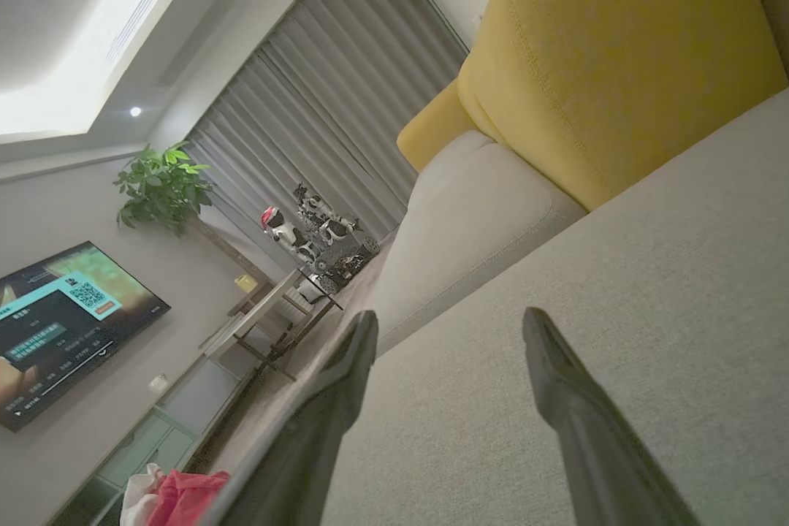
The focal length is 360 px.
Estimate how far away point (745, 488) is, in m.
0.157
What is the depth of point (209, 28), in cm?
310.8
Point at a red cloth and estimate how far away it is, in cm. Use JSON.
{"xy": [186, 492], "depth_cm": 46.9}
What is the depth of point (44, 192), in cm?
253.1
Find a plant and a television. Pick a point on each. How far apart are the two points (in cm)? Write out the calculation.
Plant: pixel (164, 185), depth ≈ 300.6 cm
Television: pixel (66, 309), depth ≈ 217.1 cm
Gap across the image ≈ 102.4 cm
Depth gap = 300.6 - 217.1 = 83.5 cm
Straight-line distance = sqrt(gap across the image^2 + depth gap^2) = sqrt(102.4^2 + 83.5^2) = 132.1 cm
